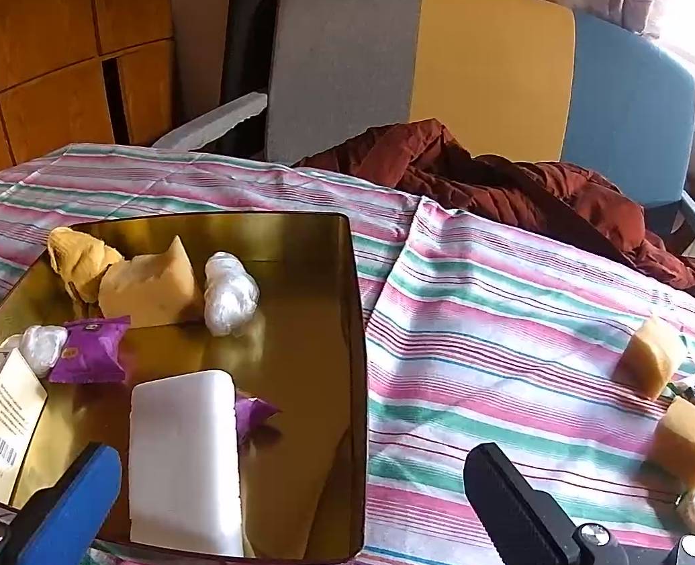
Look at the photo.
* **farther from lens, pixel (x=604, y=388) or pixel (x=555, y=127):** pixel (x=555, y=127)
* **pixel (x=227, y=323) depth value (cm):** 29
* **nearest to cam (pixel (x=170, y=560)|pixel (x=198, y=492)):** pixel (x=170, y=560)
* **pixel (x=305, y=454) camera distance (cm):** 23
